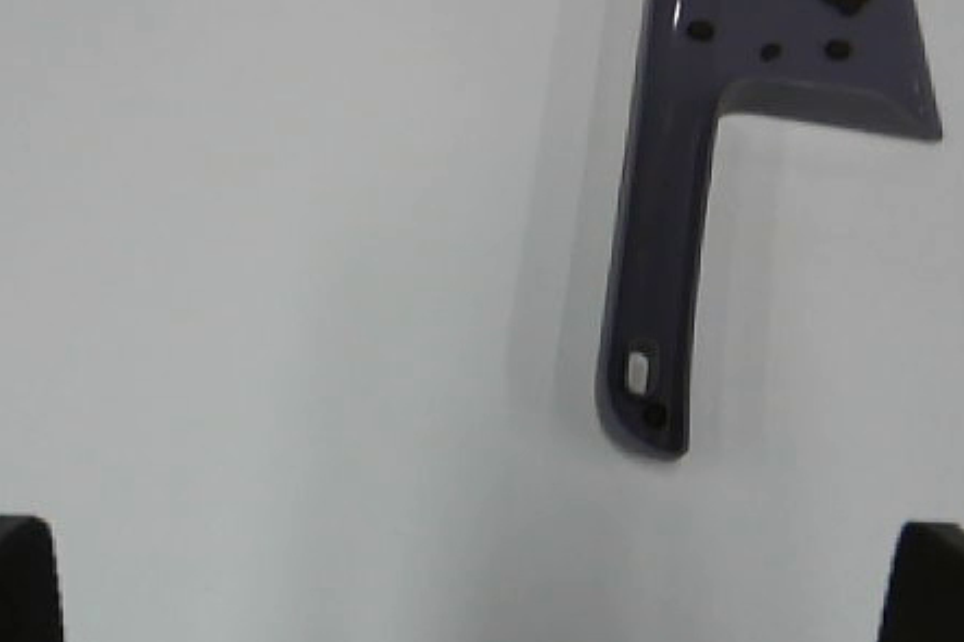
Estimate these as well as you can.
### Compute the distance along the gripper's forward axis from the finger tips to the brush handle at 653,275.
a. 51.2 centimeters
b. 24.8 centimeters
b. 24.8 centimeters

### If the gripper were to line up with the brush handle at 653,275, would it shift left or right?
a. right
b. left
a. right

